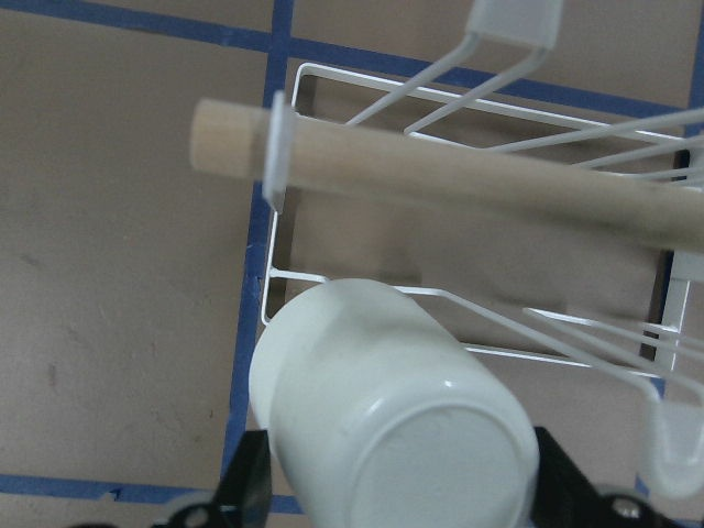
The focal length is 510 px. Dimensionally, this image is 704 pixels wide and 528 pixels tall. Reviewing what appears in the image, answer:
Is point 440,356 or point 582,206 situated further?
point 440,356

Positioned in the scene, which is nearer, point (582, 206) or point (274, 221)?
point (582, 206)

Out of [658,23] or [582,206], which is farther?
[658,23]

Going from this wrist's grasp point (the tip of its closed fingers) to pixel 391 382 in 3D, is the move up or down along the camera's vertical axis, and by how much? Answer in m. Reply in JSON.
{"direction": "up", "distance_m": 0.030}

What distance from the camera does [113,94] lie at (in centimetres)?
25.2

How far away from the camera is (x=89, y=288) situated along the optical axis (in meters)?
0.26

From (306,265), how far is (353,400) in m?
0.15

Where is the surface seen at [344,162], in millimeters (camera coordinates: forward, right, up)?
(93, -2, 19)

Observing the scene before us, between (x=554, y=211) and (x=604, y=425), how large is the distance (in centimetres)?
24.4

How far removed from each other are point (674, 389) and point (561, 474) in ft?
0.73

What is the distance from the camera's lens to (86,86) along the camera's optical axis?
0.25m

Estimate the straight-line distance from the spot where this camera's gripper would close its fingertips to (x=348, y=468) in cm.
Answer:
4.8

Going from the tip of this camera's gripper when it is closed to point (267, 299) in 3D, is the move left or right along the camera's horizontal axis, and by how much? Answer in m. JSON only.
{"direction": "left", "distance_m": 0.057}

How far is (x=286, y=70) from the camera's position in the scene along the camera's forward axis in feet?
0.85

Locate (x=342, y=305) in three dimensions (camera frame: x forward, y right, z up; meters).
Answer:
(0.173, -0.004, -0.014)

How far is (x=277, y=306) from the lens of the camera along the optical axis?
0.877 feet

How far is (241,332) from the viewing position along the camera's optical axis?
0.27 m

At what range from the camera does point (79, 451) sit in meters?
0.26

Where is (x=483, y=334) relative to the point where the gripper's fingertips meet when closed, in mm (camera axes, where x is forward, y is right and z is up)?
(121, 59, 19)

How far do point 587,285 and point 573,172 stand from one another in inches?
8.19

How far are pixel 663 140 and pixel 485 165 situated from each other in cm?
24.3

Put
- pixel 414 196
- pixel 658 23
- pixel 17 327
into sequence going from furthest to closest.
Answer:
pixel 658 23, pixel 17 327, pixel 414 196

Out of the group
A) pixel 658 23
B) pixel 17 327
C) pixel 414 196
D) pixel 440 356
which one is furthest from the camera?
pixel 658 23

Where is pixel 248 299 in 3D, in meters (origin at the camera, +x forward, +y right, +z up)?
(0.266, -0.055, -0.019)

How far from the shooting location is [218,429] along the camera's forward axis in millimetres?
268

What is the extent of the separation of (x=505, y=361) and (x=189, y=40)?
0.775ft

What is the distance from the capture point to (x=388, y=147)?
0.09 m
